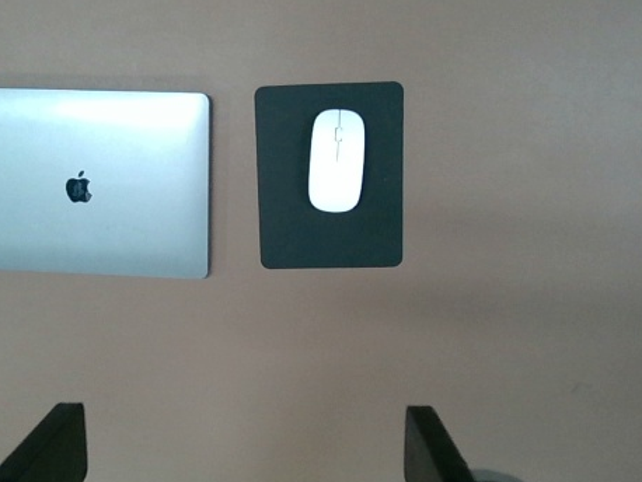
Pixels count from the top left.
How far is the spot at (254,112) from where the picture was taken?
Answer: 60.1 centimetres
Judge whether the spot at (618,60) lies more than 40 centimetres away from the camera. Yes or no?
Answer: yes
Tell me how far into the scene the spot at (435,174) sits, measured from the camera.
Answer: 62.2 centimetres
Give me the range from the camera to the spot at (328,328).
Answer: 65.5 centimetres
